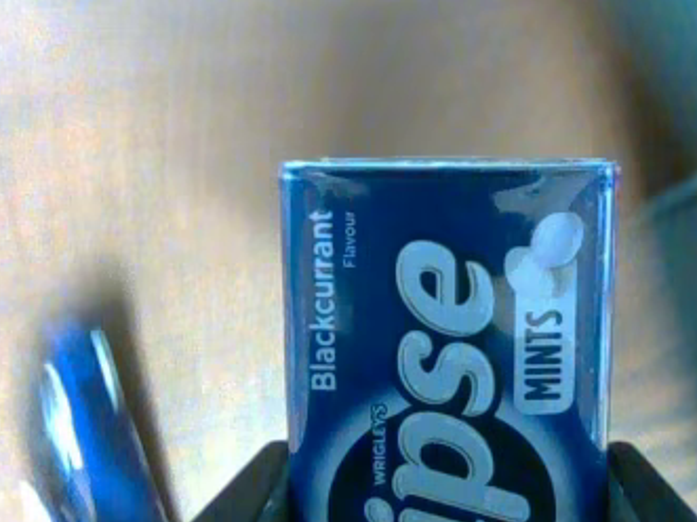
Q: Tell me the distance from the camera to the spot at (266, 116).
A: 0.230 metres.
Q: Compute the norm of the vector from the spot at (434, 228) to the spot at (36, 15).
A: 0.220 metres.
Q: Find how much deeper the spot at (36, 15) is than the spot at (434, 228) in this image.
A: 0.170 metres.
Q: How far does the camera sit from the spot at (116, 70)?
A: 0.238 metres.
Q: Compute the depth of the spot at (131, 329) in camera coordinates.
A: 0.230 metres.
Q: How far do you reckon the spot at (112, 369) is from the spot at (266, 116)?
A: 0.094 metres.
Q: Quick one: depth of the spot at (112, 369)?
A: 0.227 metres.
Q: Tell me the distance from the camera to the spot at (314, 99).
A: 0.228 metres.
